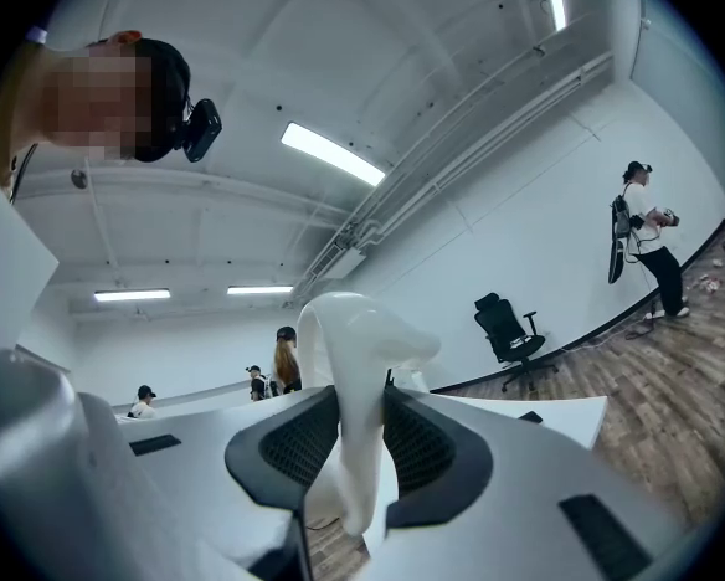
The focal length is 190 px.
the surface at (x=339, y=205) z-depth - 3.074 m
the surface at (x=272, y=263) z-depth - 3.444 m
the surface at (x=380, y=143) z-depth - 2.352 m
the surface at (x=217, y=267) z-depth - 2.770 m
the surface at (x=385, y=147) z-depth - 2.432 m
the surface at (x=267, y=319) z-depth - 4.074 m
